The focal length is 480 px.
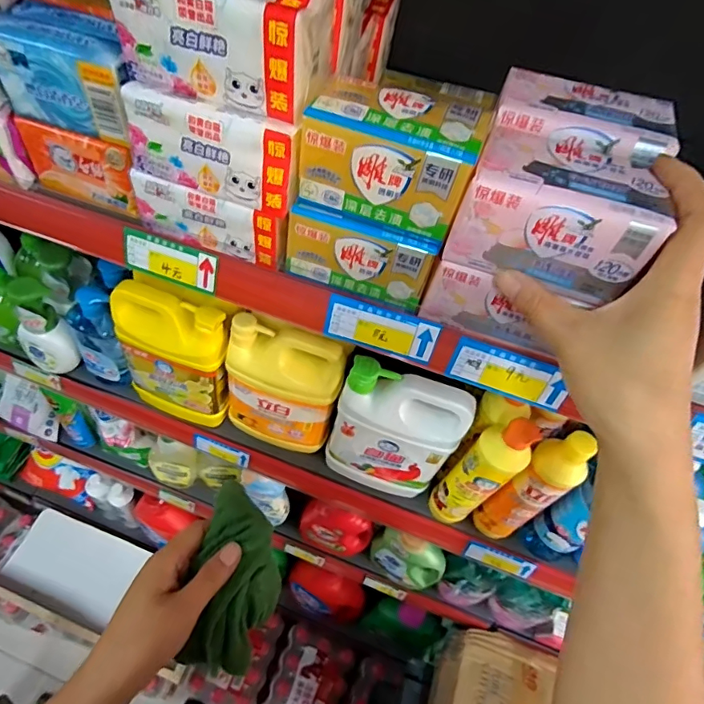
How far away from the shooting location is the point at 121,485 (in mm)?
1098

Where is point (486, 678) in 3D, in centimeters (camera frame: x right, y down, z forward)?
(23.2, 58.1, 85.7)

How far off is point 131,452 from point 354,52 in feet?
2.73

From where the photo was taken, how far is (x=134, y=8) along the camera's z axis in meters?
0.27

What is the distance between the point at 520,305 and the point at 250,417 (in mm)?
407

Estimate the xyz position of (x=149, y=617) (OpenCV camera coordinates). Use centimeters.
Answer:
(-14.7, 19.2, 32.1)

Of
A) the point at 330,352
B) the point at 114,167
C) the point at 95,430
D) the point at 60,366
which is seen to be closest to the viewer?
the point at 114,167

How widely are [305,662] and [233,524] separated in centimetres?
90.9

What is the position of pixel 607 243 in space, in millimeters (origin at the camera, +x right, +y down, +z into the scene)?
(141, -61, 293)

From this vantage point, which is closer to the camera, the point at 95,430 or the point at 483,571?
the point at 483,571

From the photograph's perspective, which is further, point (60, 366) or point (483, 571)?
point (483, 571)

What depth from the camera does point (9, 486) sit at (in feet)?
4.02

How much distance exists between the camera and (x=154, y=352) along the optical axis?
57.2 cm

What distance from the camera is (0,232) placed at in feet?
2.25

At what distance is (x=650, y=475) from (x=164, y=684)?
1.21 m

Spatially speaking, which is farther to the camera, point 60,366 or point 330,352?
point 60,366

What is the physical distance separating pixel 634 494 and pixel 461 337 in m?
0.15

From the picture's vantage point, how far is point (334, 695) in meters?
1.06

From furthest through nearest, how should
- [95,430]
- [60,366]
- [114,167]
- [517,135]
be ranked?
[95,430] > [60,366] > [114,167] > [517,135]

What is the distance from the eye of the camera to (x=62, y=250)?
24.36 inches

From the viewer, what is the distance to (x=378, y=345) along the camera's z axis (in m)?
0.39

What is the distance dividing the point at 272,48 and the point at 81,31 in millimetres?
156

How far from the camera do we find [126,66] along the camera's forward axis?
0.30 metres
